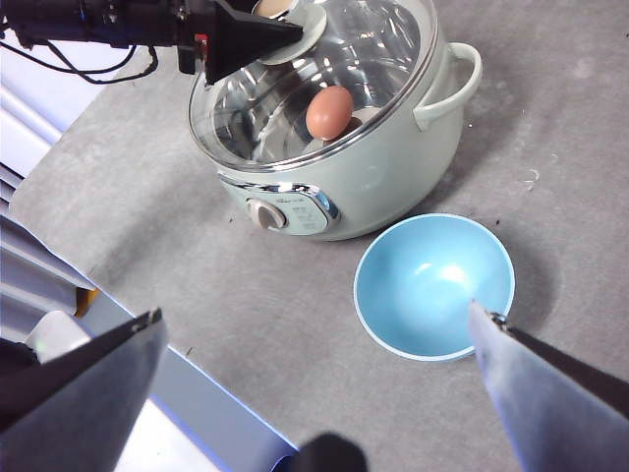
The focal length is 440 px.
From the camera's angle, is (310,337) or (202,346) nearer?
(310,337)

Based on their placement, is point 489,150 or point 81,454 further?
point 489,150

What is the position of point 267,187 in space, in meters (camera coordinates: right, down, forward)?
(-0.044, -0.039, 0.361)

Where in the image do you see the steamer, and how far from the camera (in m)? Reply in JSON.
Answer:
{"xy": [382, 177], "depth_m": 0.358}

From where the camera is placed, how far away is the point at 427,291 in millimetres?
378

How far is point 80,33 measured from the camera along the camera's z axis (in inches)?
12.55

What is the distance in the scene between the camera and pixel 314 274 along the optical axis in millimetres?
445

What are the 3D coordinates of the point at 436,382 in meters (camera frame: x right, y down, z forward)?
(0.090, 0.116, 0.351)

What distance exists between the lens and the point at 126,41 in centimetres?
33.2

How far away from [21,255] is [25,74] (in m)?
0.57

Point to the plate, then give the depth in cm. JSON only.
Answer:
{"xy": [433, 286], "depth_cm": 37.8}

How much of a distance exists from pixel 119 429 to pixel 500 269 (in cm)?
28.7

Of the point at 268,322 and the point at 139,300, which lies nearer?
the point at 268,322

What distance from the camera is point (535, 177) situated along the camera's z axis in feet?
1.32

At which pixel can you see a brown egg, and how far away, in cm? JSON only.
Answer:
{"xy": [330, 112], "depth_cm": 42.9}

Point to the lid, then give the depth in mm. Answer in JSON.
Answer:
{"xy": [372, 59], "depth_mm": 442}

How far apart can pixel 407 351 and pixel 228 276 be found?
0.23 m

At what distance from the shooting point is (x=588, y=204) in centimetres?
37.2

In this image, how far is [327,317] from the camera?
0.42 meters

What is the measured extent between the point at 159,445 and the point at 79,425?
39.4 centimetres

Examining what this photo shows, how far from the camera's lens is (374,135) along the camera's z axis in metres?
0.33
